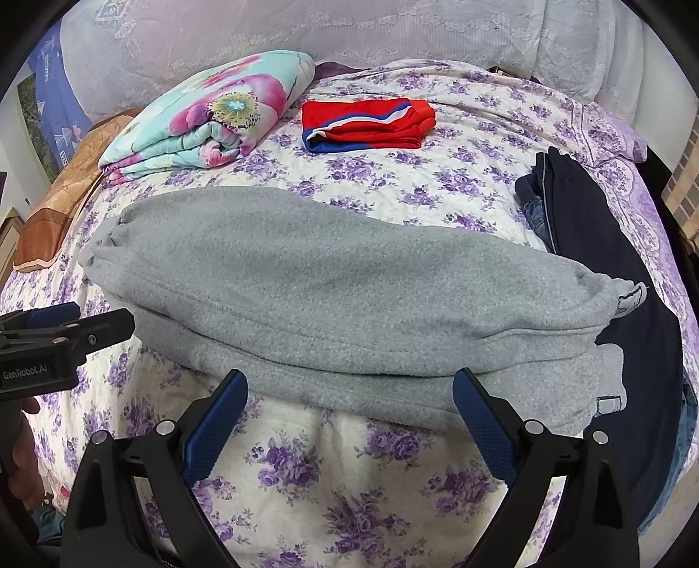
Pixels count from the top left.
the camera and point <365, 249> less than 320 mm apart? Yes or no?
Yes
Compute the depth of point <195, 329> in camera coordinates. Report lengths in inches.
About 7.7 in
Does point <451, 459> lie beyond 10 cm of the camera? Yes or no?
Yes
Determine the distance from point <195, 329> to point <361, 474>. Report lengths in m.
About 0.176 m
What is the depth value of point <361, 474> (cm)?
About 17.6 cm
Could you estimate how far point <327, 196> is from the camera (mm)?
About 330 mm
